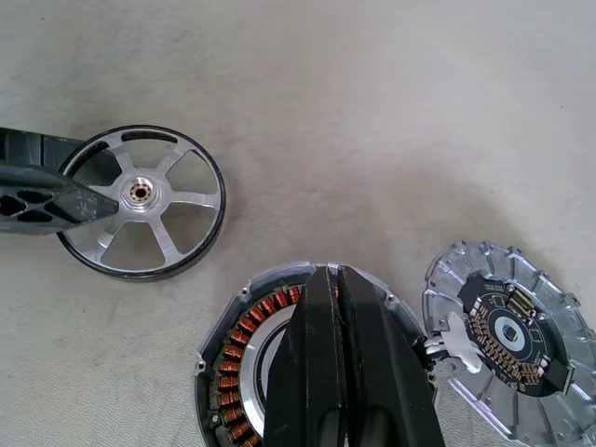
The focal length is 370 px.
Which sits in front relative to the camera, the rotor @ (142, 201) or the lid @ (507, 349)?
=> The lid.
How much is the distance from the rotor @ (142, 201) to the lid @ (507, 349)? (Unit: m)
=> 0.18 meters.
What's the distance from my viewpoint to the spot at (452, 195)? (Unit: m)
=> 0.23 meters.
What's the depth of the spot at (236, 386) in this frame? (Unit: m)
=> 0.14 meters.
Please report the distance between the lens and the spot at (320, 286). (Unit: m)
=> 0.09 meters.
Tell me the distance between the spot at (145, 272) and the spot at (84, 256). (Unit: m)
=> 0.03 meters.
